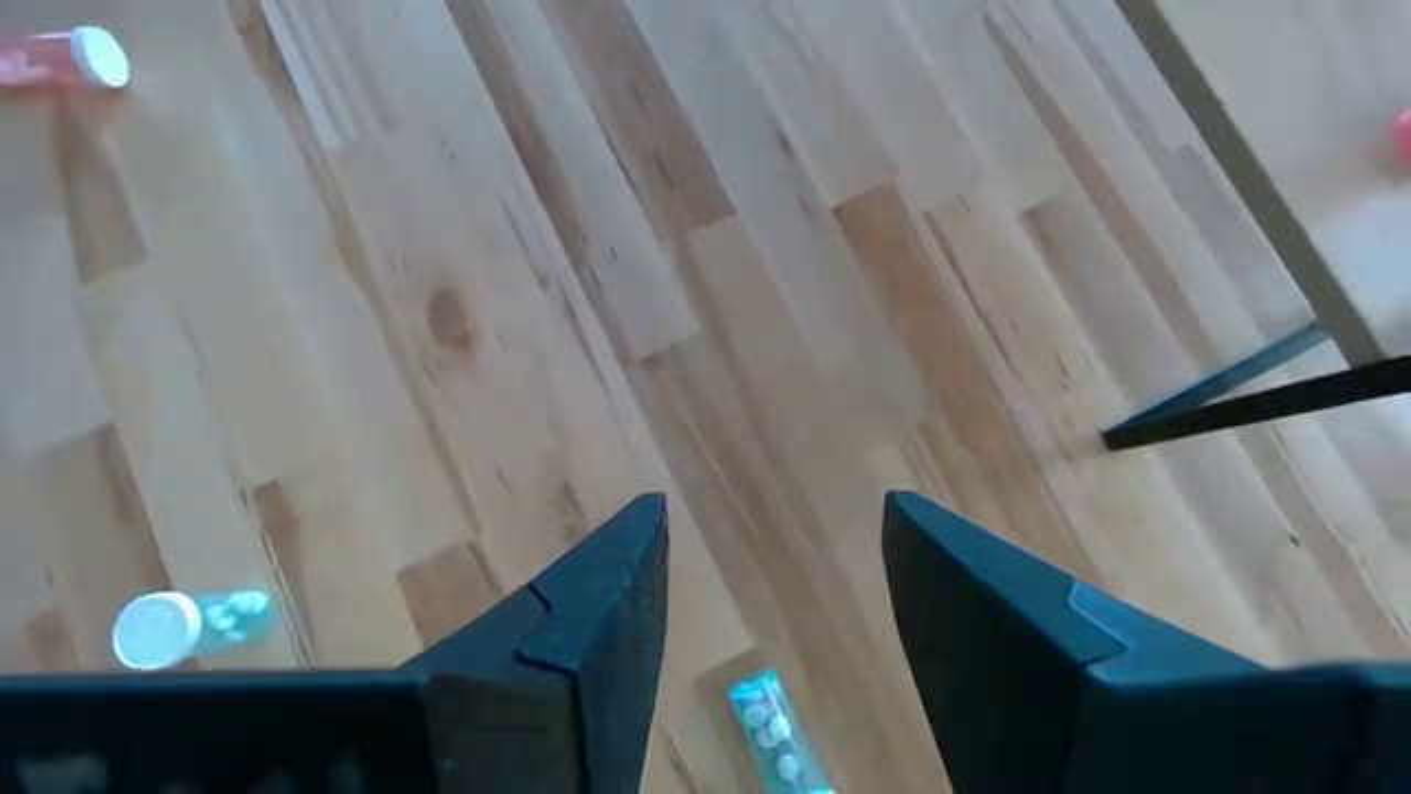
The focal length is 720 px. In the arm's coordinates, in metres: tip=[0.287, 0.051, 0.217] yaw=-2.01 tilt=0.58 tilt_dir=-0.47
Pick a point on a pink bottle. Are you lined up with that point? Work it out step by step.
Pink bottle: pixel (76, 58)
Spot straight below the gripper: (731, 545)
Gap right in the picture ≈ -0.317 m
Gap up in the picture ≈ 0.227 m
Picture right, in the arm's axes = (cos(yaw), sin(yaw)) = (cos(-2.01), sin(-2.01)) = (-0.425, -0.905)
Picture up, in the arm's axes = (-sin(yaw), cos(yaw)) = (0.905, -0.425)
Move = gap right × picture right + gap up × picture up = -0.317 × (-0.425, -0.905) + 0.227 × (0.905, -0.425) = (0.340, 0.190) m
Target = tip + move = (0.287, 0.051) + (0.340, 0.190) = (0.627, 0.241) m
Length of the move = √(0.340² + 0.190²) = 0.389 m
Lined up (within 0.02 m)? 0.389 ≥ 0.02, so no
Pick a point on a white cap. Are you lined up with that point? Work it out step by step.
White cap: pixel (159, 620)
Spot straight below the gripper: (731, 545)
Gap right in the picture ≈ -0.209 m
Gap up in the picture ≈ -0.028 m
Picture right, in the arm's axes = (cos(yaw), sin(yaw)) = (cos(-2.01), sin(-2.01)) = (-0.425, -0.905)
Picture up, in the arm's axes = (-sin(yaw), cos(yaw)) = (0.905, -0.425)
Move = gap right × picture right + gap up × picture up = -0.209 × (-0.425, -0.905) + (-0.028) × (0.905, -0.425) = (0.063, 0.201) m
Target = tip + move = (0.287, 0.051) + (0.063, 0.201) = (0.350, 0.252) m
Length of the move = √(0.063² + 0.201²) = 0.211 m
Lined up (within 0.02 m)? 0.211 ≥ 0.02, so no
